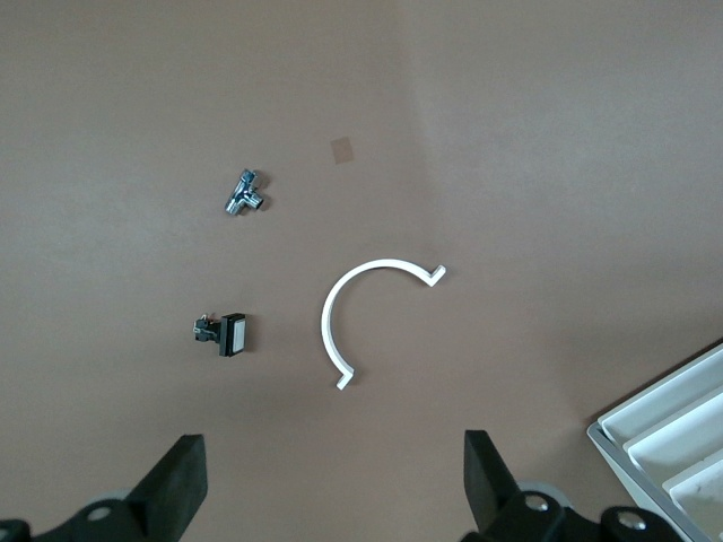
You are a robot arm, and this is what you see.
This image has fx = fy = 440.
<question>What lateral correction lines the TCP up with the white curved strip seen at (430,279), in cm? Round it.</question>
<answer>Right by 9cm.</answer>
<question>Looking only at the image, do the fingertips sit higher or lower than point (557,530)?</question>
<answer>Higher.</answer>
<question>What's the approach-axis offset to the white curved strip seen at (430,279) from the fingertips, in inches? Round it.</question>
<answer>14in.</answer>
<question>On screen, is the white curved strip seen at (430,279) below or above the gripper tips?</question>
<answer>Above.</answer>
